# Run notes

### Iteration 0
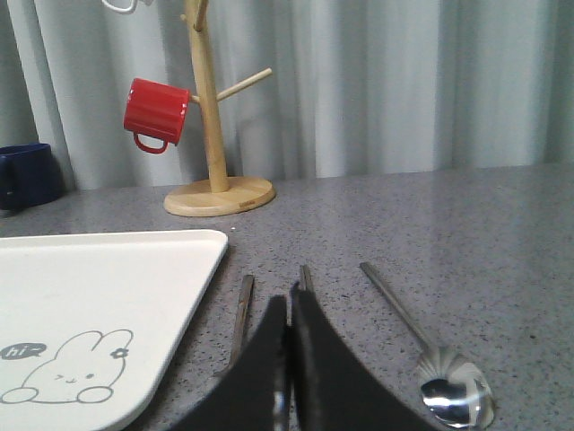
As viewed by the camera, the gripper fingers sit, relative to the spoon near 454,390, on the left.
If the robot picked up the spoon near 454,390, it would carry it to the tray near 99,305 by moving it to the left in the frame.

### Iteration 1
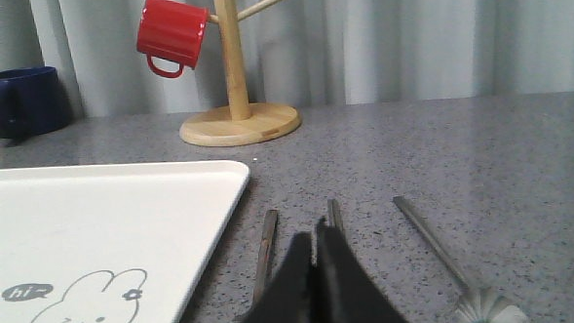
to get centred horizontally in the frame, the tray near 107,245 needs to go right.
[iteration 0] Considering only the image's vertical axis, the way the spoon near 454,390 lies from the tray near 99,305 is down.
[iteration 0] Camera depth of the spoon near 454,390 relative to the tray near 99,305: closer.
